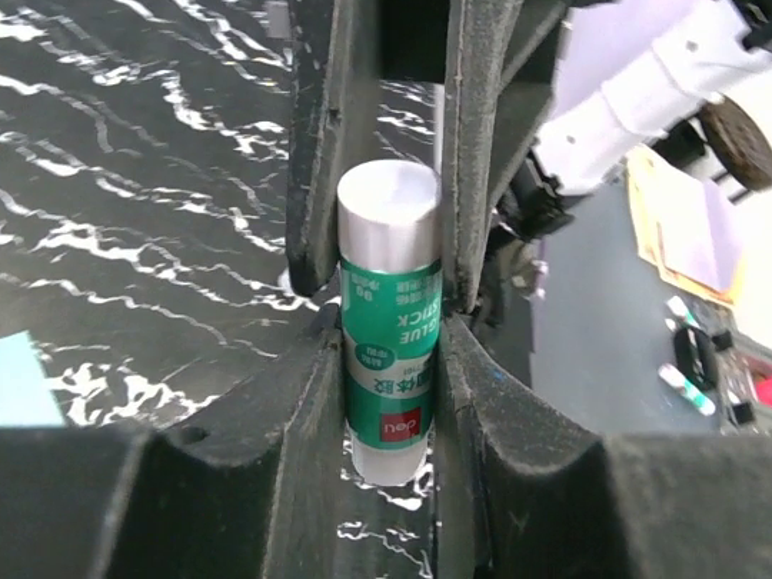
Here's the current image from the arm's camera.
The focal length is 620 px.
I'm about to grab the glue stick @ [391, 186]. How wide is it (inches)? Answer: 0.7 in.
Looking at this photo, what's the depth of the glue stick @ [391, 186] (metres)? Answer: 0.108 m.
